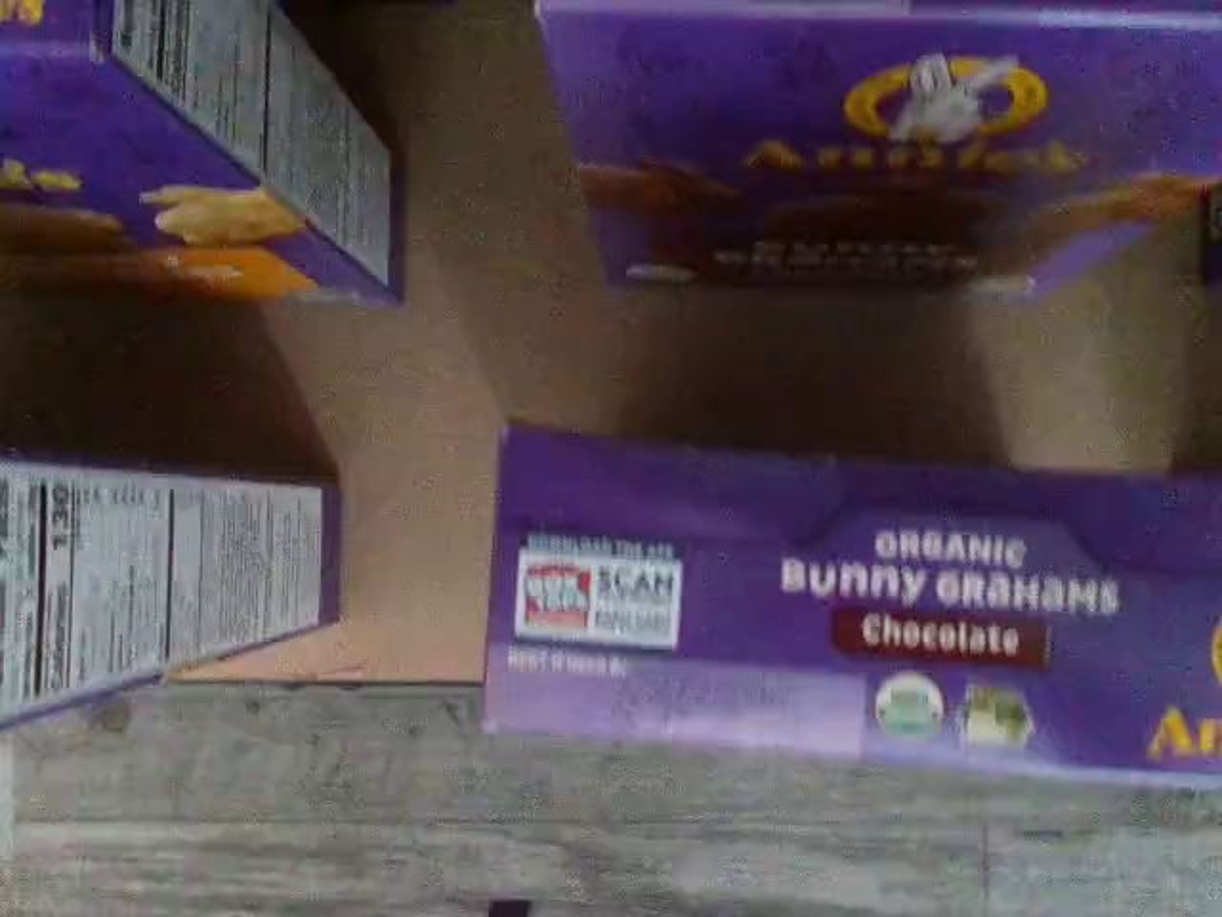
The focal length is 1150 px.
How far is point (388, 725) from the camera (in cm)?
44.5
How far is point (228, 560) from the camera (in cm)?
28.1
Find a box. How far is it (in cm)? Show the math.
Location: (999, 621)
Endpoints: (850, 762), (872, 464)
Size in the image = sqrt((872 - 850)**2 + (762 - 464)**2) = 299 px
Real size ~ 4.4 cm
Distance = focal length * real size / size in the image = 1150 * 4.4 / 299 = 16.9 cm
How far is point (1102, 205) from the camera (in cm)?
26.1
